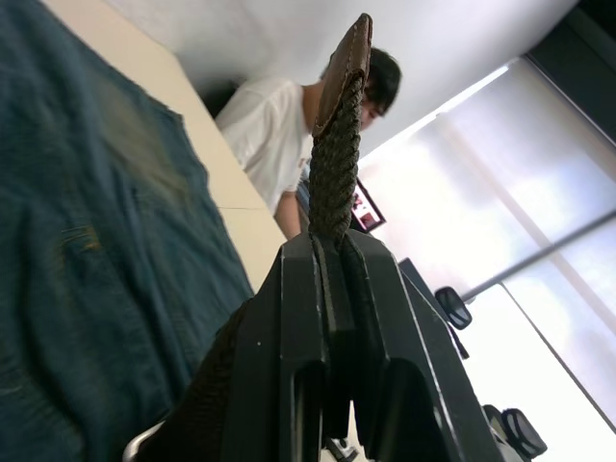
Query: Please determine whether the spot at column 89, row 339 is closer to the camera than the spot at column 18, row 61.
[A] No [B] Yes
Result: B
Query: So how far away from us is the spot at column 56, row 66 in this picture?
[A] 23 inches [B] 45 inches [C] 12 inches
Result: C
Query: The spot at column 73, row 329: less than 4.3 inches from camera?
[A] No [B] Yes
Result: A
